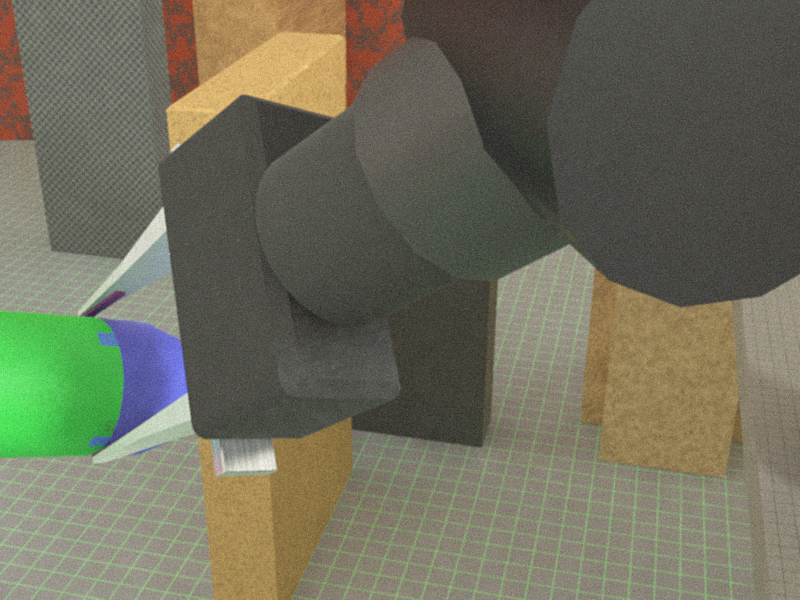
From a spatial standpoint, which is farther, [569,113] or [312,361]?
[312,361]

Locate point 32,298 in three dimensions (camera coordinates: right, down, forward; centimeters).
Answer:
(-89.0, -0.4, 258.8)

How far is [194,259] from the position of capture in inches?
14.43

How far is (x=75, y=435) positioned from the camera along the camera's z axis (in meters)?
0.44

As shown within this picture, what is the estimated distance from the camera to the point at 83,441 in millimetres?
441

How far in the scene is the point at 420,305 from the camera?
75.81 inches

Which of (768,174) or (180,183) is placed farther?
(180,183)

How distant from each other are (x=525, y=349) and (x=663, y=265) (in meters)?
2.15

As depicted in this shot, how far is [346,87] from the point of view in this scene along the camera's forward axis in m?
3.50

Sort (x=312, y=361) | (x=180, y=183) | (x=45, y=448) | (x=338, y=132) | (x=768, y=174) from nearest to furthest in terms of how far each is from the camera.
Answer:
(x=768, y=174) → (x=338, y=132) → (x=312, y=361) → (x=180, y=183) → (x=45, y=448)

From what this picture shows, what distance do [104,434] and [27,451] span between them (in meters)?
0.03

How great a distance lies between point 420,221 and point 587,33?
0.09m

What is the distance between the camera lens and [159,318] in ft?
8.20

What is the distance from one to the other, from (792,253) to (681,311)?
5.329ft

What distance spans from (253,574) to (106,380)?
1200mm

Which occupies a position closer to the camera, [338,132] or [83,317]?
[338,132]

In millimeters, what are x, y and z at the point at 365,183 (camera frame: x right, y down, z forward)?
(-10, -33, 298)

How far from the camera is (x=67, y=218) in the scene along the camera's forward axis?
2.77 metres

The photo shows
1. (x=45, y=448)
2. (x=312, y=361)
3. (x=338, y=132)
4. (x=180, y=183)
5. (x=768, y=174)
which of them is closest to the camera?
(x=768, y=174)

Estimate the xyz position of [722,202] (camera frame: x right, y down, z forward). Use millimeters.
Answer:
(71, -22, 237)

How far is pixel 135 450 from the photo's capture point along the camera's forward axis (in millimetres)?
439

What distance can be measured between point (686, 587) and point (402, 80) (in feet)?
5.15

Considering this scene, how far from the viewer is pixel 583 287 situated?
104.54 inches
